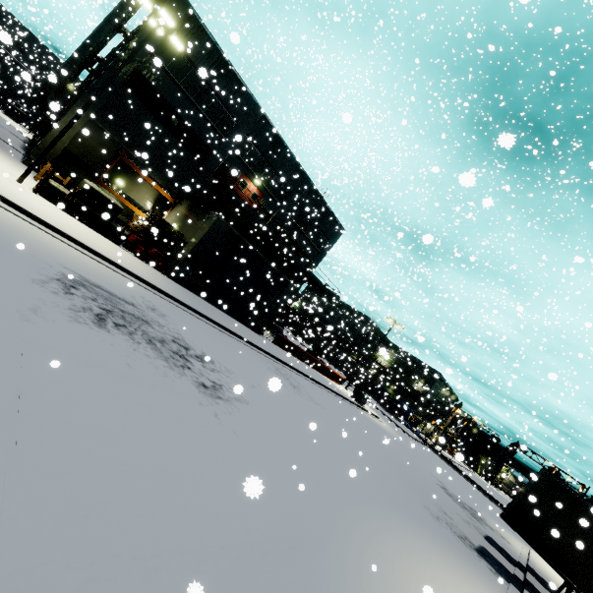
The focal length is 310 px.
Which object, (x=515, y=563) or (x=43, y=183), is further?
(x=515, y=563)

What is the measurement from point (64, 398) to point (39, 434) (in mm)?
861

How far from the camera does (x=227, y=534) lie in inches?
175

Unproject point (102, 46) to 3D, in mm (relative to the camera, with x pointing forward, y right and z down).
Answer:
(23476, -14236, -18380)

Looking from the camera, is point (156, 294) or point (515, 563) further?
point (515, 563)

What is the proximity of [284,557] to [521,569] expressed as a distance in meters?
18.9

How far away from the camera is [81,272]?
32.9 feet

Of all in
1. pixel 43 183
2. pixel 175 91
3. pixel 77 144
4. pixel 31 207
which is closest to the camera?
pixel 31 207

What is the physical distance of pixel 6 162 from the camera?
52.9ft

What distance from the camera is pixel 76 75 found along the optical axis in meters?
23.3

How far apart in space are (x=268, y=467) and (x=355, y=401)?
87.2 feet

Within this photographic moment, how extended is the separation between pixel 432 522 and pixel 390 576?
7568mm

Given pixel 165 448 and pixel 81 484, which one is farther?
pixel 165 448

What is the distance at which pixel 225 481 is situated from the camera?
5501 mm

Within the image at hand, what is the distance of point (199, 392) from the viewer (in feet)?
26.4

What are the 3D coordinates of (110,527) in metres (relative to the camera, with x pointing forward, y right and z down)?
(3.38, -1.97, 2.46)

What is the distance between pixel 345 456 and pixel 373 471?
1925 mm

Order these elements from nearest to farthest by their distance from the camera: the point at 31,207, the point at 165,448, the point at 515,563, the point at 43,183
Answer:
the point at 165,448 → the point at 31,207 → the point at 43,183 → the point at 515,563

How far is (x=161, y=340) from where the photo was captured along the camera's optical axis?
31.4 ft

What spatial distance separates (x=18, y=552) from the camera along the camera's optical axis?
267 centimetres

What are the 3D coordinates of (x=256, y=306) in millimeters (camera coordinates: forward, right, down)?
(24434, -3094, 775)

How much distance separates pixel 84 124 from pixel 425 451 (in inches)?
1875

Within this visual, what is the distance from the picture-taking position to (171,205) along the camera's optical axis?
2536 cm
